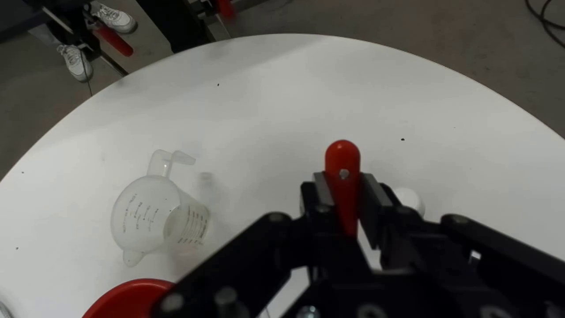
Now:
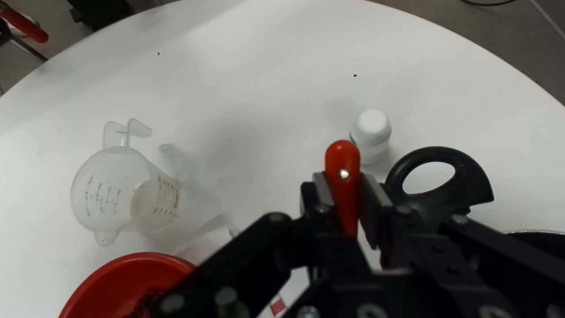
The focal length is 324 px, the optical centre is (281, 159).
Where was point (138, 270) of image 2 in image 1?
[153, 294]
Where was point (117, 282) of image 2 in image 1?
[133, 300]
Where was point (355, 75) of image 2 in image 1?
[402, 139]
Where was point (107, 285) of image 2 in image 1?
[124, 300]
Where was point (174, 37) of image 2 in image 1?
[236, 71]
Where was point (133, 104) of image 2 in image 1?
[187, 128]
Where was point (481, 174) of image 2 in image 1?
hidden
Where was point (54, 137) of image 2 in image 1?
[117, 145]
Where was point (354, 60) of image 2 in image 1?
[404, 123]
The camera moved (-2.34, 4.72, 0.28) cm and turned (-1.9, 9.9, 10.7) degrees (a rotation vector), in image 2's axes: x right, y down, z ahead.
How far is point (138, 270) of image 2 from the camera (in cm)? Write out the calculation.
Same point in image 1: (153, 294)
Lens distortion: small
Corrected for the turn = (153, 294) rotated by (1.9, -9.9, -10.7) degrees = (115, 320)
Parallax in y = 320 - 270 = 50 px
Pixels from centre = 320 - 159 = 161 px
Depth = (focal length × move down - pixels from centre × move ahead) / parallax = (324 × 4.72 - 161 × 0.28) / 50 = (1529.28 - 45.08) / 50 = 1484.2 / 50 = 29.7 cm
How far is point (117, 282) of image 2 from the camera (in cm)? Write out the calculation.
Same point in image 1: (133, 300)
Lens distortion: small
Corrected for the turn = (133, 300) rotated by (1.9, -9.9, -10.7) degrees = (94, 332)
Parallax in y = 332 - 282 = 50 px
Pixels from centre = 332 - 159 = 173 px
Depth = (focal length × move down - pixels from centre × move ahead) / parallax = (324 × 4.72 - 173 × 0.28) / 50 = (1529.28 - 48.44) / 50 = 1480.84 / 50 = 29.6 cm
